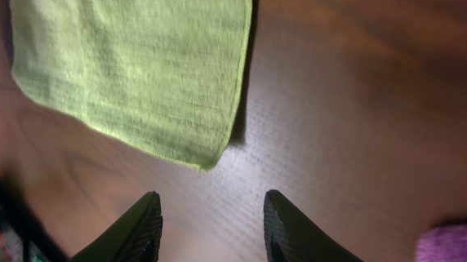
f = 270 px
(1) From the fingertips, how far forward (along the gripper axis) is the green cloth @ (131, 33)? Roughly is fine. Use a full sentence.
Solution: In the gripper's forward direction, the gap from the tips to the green cloth @ (131, 33) measures 15 cm.
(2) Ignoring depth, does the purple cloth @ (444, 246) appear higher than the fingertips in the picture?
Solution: No.
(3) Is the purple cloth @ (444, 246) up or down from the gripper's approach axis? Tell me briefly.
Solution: Go down.
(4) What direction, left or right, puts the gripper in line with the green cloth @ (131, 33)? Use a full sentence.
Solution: Relative to the gripper, the green cloth @ (131, 33) is on the left.
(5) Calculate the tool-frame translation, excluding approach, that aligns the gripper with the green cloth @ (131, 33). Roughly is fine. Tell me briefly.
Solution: The gripper should go 6 cm left and 4 cm up.
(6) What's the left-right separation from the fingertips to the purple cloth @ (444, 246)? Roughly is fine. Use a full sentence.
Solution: Centering the tool tip on the purple cloth @ (444, 246) calls for a sideways translation of 11 cm right.
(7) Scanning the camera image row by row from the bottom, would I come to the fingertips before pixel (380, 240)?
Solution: No.
